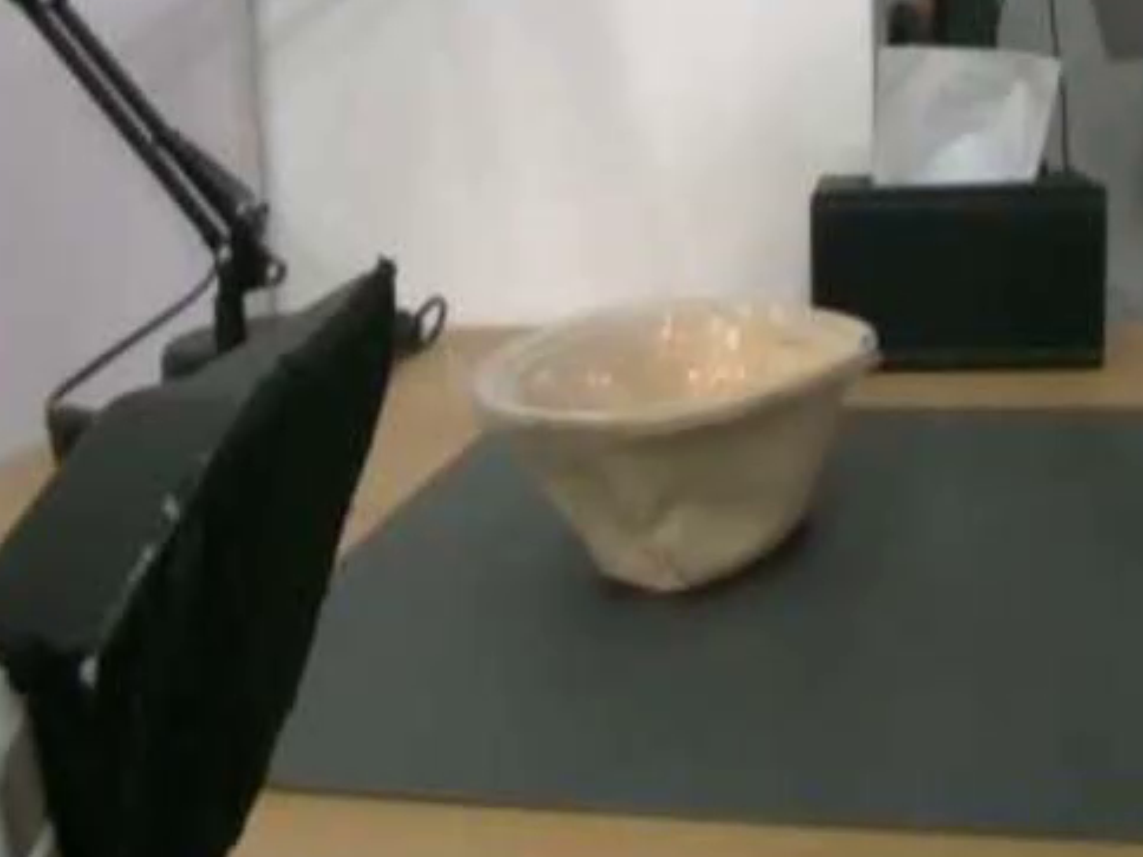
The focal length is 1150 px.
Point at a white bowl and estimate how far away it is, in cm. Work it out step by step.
Location: (671, 426)
Opposite edges: (542, 483), (854, 379)
Size in the image = √((854 - 542)² + (483 - 379)²) = 329 px
Physical size ≈ 13.1 cm
Depth = focal length · physical size / size in the image = 1150 · 13.1 / 329 = 45.8 cm
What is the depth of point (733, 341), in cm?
58.7
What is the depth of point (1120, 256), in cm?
287.1
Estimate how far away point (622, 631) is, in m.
0.452
